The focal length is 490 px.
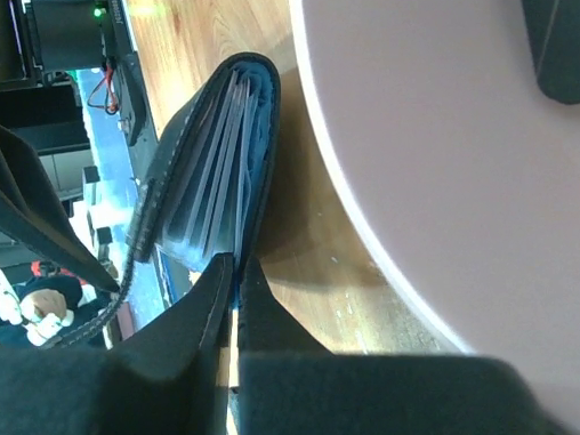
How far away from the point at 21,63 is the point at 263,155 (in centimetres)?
32.8

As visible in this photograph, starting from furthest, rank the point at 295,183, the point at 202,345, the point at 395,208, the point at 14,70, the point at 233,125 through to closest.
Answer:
the point at 14,70
the point at 295,183
the point at 233,125
the point at 202,345
the point at 395,208

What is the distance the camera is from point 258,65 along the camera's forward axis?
13.8cm

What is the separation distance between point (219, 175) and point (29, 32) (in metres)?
0.33

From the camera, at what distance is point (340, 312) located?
0.515ft

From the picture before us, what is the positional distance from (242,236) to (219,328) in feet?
0.17

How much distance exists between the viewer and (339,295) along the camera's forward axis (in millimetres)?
156

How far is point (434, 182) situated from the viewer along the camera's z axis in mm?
59

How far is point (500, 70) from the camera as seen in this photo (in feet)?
0.22

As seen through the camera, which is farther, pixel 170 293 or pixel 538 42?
pixel 170 293

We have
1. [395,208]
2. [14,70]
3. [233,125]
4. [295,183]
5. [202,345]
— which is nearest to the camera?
[395,208]

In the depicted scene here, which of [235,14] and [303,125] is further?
[235,14]

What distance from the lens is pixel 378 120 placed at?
59 millimetres

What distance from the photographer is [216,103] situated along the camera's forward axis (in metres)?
0.14

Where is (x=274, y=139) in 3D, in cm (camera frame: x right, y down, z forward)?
(-0.5, -2.2, 13.8)

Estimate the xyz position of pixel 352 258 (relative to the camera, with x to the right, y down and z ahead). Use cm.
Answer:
(1.8, 1.2, 14.5)

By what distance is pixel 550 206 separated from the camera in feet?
0.21

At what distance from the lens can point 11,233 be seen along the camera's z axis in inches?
5.85

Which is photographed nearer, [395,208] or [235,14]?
[395,208]

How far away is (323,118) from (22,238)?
0.425 ft

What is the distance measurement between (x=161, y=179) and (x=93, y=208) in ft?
2.67

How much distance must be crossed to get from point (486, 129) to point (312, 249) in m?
0.11

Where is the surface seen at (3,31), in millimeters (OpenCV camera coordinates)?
(-215, -140, 348)
